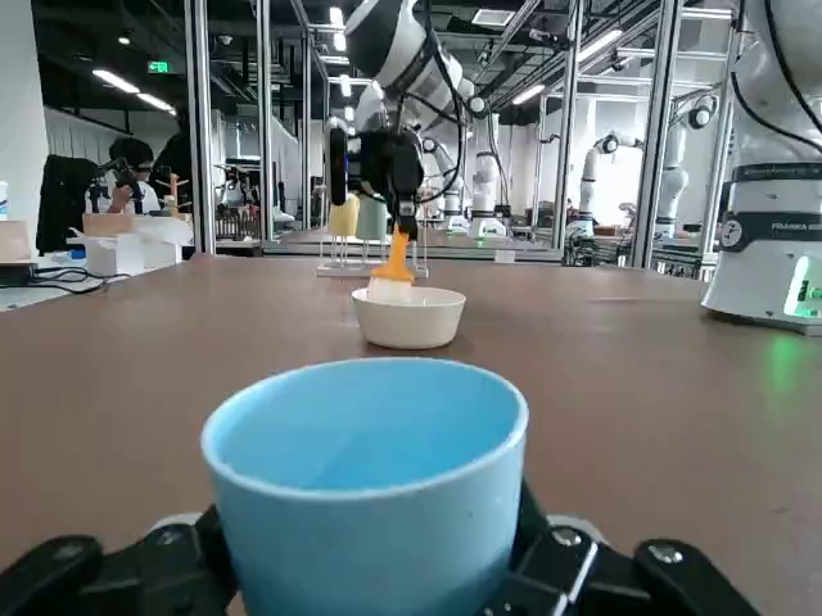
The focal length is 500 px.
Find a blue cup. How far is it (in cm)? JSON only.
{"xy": [366, 475], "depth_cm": 14.6}
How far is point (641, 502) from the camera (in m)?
0.24
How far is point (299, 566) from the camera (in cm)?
8.6
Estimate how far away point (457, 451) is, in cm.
13.7
